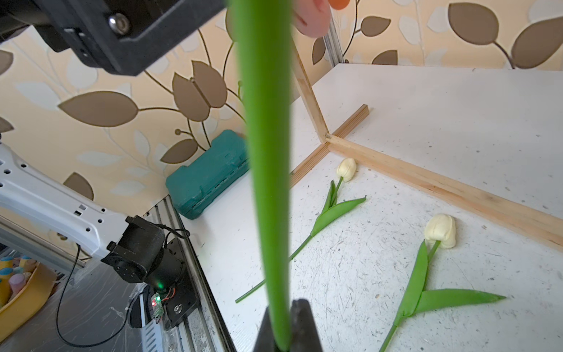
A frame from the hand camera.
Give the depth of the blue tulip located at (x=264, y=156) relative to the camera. 4.1cm
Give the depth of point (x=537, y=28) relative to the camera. 42.1cm
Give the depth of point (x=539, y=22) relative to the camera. 41.5cm
